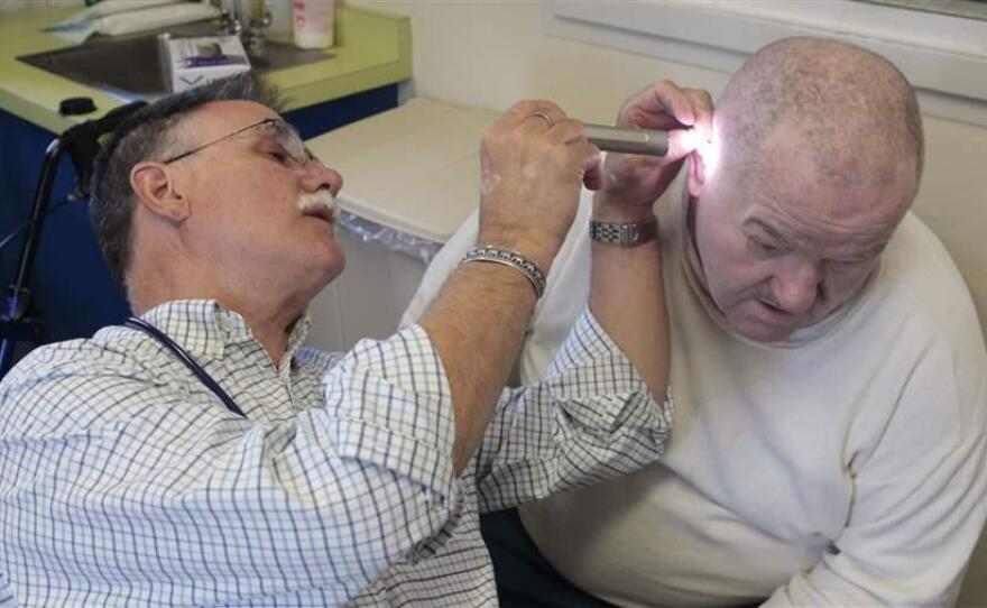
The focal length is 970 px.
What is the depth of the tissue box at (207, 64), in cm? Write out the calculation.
Endpoints: (168, 68), (247, 55)
Real size ≈ 18.1 cm
Size in the image = √((247 − 168)² + (68 − 55)²) = 80 px
Depth = focal length × real size ÷ size in the image = 970 × 18.1 ÷ 80 = 219.5 cm
